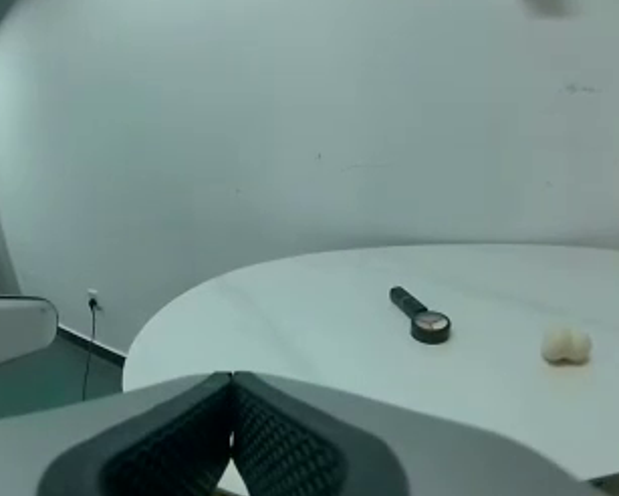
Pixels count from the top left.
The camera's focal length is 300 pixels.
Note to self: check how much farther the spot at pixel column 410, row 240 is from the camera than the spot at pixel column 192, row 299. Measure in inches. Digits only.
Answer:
7.7
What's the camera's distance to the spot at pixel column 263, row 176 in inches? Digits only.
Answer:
30.8
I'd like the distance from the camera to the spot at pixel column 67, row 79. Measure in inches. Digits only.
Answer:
35.6
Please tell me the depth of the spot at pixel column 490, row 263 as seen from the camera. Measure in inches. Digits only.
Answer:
22.4
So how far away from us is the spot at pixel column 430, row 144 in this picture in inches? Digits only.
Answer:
25.2
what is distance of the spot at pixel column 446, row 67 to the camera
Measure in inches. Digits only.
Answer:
22.8
